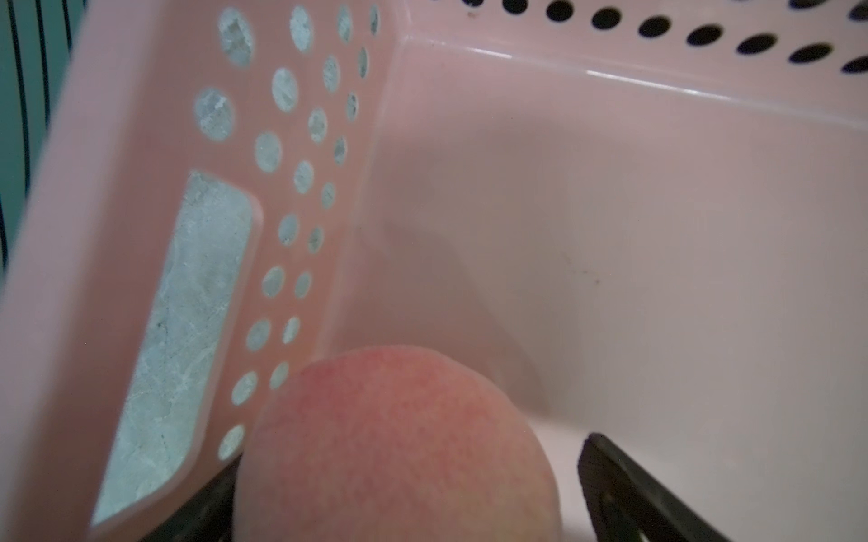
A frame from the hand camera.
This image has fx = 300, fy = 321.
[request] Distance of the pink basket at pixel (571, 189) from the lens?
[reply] 11.3 cm
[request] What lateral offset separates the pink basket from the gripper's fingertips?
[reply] right: 5.3 cm
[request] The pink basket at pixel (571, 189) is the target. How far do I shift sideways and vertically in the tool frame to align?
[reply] right: 5.3 cm / up: 6.4 cm
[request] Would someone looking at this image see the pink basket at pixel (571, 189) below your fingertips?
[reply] no
